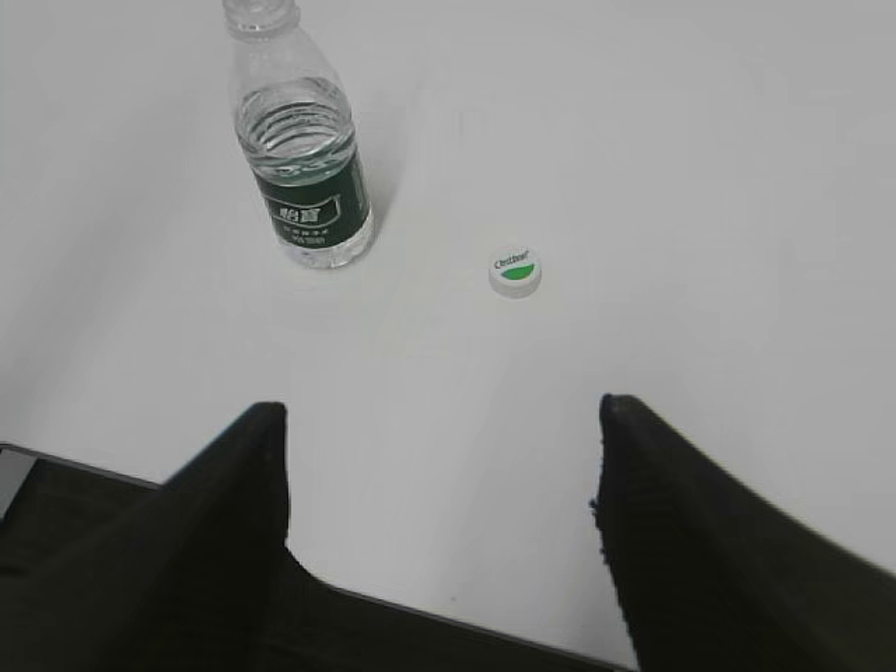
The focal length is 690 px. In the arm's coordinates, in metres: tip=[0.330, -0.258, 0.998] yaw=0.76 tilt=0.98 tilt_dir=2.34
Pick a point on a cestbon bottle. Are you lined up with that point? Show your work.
Cestbon bottle: at (296, 147)
Going straight down, the gripper lands at: (445, 631)
Offset right in the picture ≈ -0.069 m
Offset up in the picture ≈ 0.206 m
Picture right, in the arm's axes = (cos(yaw), sin(yaw)) = (cos(0.76), sin(0.76)) = (0.725, 0.689)
Picture up, in the arm's axes = (-sin(yaw), cos(yaw)) = (-0.689, 0.725)
Move = offset right × picture right + offset up × picture up = -0.069 × (0.725, 0.689) + 0.206 × (-0.689, 0.725) = (-0.192, 0.102) m
New position = tip + move = (0.330, -0.258) + (-0.192, 0.102) = (0.138, -0.156) m
Distance to move = √((-0.192)² + 0.102²) = 0.217 m
Lined up (within 0.02 m)? 0.217 ≥ 0.02, so no
